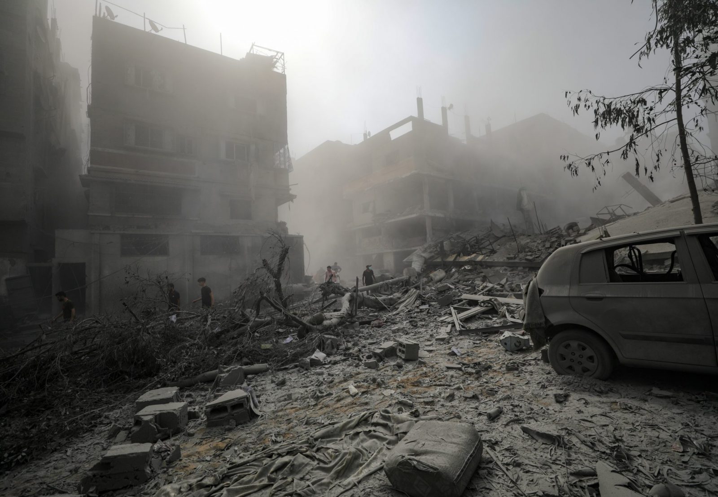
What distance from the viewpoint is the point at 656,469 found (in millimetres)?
2266

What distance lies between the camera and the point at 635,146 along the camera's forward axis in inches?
249

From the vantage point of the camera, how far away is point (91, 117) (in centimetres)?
1508

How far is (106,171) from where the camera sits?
49.3ft

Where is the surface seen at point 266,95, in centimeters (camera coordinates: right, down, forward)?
(-584, -970, 2047)

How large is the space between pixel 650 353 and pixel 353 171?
29.7 m

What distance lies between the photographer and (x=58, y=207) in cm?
1950

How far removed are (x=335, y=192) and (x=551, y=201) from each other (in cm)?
2183

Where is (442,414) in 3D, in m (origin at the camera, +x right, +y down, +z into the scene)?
(0.87, 1.72, 3.35)

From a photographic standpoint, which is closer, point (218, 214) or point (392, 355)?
point (392, 355)

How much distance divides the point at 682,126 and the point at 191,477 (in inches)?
375

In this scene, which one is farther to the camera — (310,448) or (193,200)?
(193,200)

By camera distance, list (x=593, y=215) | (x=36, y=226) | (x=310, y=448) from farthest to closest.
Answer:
(x=593, y=215) → (x=36, y=226) → (x=310, y=448)

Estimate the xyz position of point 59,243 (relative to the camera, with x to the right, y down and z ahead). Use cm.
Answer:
(-1281, -22, 1384)

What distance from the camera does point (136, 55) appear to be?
1634 centimetres

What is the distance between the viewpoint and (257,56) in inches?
798

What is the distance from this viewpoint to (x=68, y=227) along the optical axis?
19.8 meters

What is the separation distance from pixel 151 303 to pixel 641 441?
8403 mm

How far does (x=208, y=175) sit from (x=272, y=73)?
828 cm

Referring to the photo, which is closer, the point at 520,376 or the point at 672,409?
the point at 672,409

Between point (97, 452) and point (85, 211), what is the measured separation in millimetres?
23125

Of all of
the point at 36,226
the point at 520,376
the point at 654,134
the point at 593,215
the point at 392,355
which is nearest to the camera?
the point at 520,376

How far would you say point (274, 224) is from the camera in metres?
19.2
